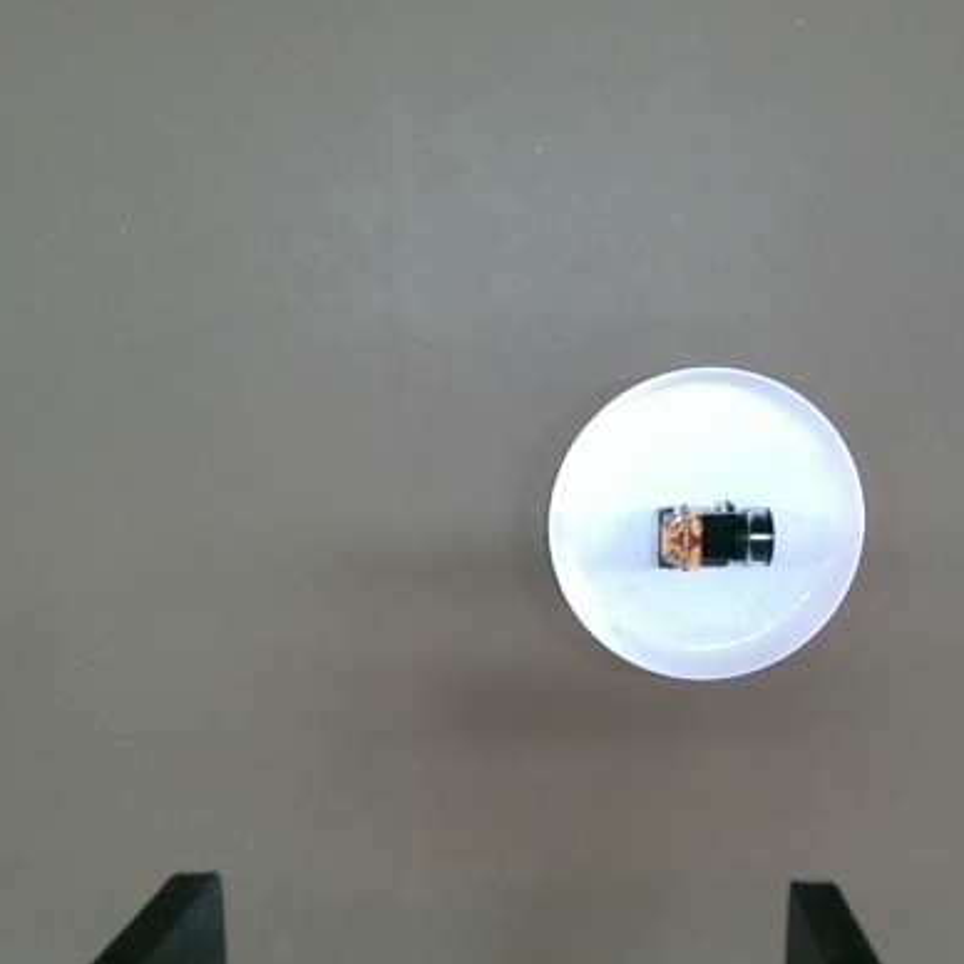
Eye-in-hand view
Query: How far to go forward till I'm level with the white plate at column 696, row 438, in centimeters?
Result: About 41.9 centimeters, forward only.
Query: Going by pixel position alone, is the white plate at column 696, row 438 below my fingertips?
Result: No.
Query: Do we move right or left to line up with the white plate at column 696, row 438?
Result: Easy: right.
